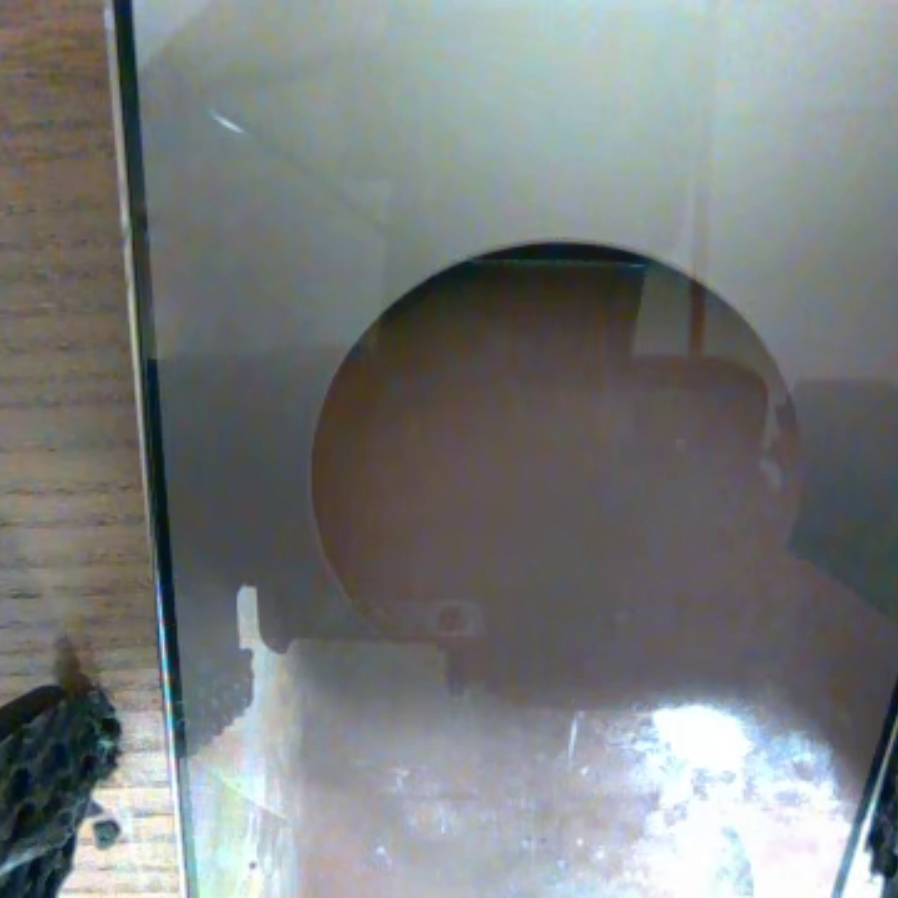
What's the camera's distance to the phone at pixel <584, 258>?

7 cm.

With depth held fixed, what translation aligns the gripper with the phone at pixel <584, 258>?

Right: 1 cm; up: 6 cm.

